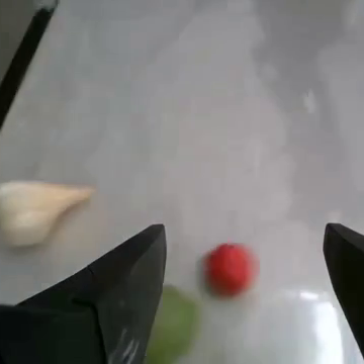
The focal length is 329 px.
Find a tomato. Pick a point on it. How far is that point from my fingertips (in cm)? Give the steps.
Where the fingertips would meet: pixel (246, 240), depth ~ 10.9 cm
Tomato: pixel (231, 267), depth ~ 20.3 cm
Ahead = object depth - fingertip depth = 20.3 - 10.9 = 9.4 cm
Right of the fingertips ~ 0.0 cm
Down from the fingertips ~ 3.3 cm
Distance = sqrt(ahead**2 + right**2 + down**2) = sqrt(9.4**2 + 0.0**2 + 3.3**2) = 10.0 cm
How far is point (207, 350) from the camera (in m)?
0.205
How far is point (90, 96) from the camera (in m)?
0.325
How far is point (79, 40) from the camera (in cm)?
37.3
